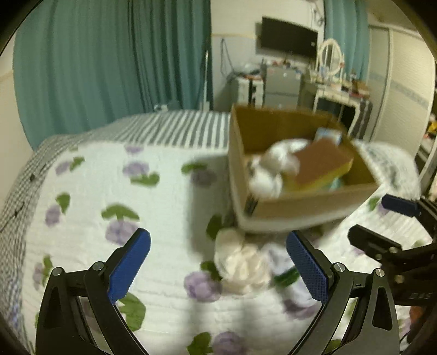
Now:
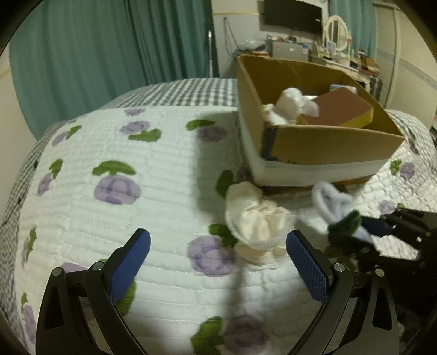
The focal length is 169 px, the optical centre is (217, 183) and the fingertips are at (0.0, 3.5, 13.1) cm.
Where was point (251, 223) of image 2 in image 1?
[234, 265]
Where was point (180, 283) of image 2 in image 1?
[178, 306]
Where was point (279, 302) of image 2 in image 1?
[256, 322]
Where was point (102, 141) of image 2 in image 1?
[106, 180]
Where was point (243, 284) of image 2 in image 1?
[228, 308]
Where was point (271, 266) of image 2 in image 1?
[250, 295]
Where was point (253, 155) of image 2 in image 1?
[238, 208]
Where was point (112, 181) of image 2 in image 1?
[120, 226]
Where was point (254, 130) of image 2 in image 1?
[240, 188]
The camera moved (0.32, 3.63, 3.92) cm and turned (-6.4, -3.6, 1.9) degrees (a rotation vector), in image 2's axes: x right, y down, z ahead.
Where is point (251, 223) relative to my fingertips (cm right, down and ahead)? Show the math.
In image 1: (234, 265)
Lens distortion: too large to triangulate
Depth: about 13.9 cm
Right of the camera: about 2.9 cm
Down from the camera: about 3.4 cm
Offset = (right, down, depth) - fingertips = (2.9, 3.4, 13.9) - (0.0, 3.5, 13.1) = (2.9, -0.1, 0.8) cm
Would the fingertips close on that exact spot? maybe
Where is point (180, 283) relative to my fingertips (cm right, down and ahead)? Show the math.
In image 1: (178, 306)
Lens distortion: too large to triangulate
Depth: about 12.2 cm
Right of the camera: about -3.0 cm
Down from the camera: about 8.4 cm
Offset = (right, down, depth) - fingertips = (-3.0, 8.4, 12.2) - (0.0, 3.5, 13.1) = (-3.0, 4.9, -0.9) cm
Would the fingertips close on that exact spot? no
